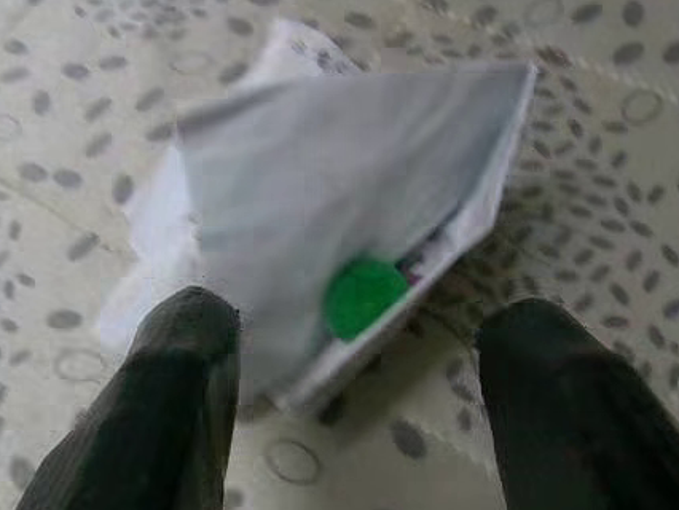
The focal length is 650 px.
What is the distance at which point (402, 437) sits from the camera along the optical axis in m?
0.13

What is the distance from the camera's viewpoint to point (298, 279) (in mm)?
127

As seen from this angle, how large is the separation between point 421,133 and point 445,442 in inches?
2.47

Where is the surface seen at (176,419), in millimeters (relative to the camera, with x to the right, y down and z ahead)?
(-18, 18, 67)

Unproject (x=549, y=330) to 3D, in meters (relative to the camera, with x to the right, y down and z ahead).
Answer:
(0.029, 0.011, 0.091)

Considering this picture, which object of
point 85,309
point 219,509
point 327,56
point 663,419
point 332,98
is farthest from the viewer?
point 327,56

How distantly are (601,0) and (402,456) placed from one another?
5.23 inches

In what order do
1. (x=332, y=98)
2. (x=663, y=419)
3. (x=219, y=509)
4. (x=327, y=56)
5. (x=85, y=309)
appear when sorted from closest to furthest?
(x=663, y=419), (x=219, y=509), (x=332, y=98), (x=85, y=309), (x=327, y=56)

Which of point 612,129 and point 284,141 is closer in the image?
point 284,141

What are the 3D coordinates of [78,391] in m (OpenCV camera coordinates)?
(-0.059, 0.031, 0.142)

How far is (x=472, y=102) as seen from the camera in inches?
5.15

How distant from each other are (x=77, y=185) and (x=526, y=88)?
11.2 cm

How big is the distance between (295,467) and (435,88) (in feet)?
0.27

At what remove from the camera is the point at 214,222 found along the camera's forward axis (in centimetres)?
13.0

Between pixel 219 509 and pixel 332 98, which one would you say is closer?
pixel 219 509

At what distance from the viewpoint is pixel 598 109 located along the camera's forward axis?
16.5cm

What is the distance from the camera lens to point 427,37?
179 mm

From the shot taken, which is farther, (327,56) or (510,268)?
(327,56)

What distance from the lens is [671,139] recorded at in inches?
6.30

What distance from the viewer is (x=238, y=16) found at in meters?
0.19

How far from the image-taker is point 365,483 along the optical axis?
0.425 feet

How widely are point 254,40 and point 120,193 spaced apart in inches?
2.29
